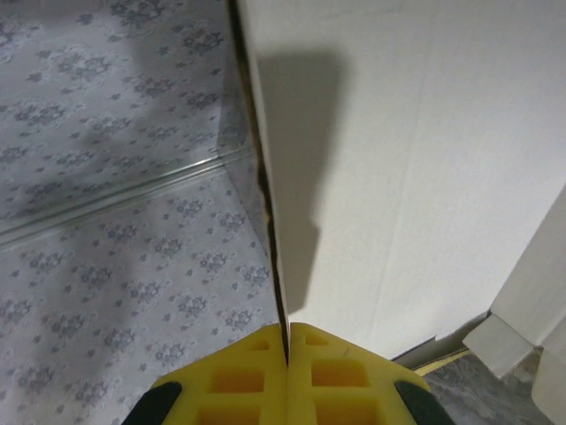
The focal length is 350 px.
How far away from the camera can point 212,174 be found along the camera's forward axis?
705 mm

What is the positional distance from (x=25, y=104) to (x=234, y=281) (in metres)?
0.422

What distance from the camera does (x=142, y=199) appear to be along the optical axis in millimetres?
658

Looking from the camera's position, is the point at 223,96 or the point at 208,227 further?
the point at 208,227

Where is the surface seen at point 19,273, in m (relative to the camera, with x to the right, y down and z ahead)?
(-0.446, 0.101, 0.576)

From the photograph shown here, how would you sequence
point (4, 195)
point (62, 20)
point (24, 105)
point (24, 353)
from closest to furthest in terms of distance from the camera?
point (62, 20) < point (24, 105) < point (4, 195) < point (24, 353)

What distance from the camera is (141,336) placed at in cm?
59.1

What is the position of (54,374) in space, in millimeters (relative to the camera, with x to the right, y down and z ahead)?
(-367, 257, 546)

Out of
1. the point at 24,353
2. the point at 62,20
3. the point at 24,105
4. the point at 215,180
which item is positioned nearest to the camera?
the point at 62,20

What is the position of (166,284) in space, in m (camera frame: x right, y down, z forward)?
(-0.213, 0.130, 0.625)

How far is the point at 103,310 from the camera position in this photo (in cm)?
58.9

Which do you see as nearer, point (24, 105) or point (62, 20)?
point (62, 20)

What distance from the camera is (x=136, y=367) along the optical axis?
1.888 feet

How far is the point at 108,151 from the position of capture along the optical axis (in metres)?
0.521

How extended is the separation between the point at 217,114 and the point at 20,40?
29.2cm

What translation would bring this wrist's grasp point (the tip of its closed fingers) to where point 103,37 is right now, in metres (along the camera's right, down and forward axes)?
(-0.179, -0.207, 0.242)

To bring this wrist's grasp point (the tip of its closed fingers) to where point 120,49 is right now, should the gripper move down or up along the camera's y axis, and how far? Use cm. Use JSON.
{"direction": "up", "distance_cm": 20.6}

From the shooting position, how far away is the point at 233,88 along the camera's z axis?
0.460 metres

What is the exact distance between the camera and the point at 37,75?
0.341 m

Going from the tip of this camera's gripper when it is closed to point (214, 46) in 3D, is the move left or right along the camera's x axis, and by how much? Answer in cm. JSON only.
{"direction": "left", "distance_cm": 8.5}

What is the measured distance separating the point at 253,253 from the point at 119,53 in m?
0.419

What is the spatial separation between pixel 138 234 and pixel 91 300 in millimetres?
136

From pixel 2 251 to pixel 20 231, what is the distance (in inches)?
1.70

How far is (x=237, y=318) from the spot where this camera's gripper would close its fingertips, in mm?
574

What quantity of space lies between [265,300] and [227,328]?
86mm

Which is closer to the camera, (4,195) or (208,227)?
(4,195)

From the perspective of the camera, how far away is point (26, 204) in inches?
21.67
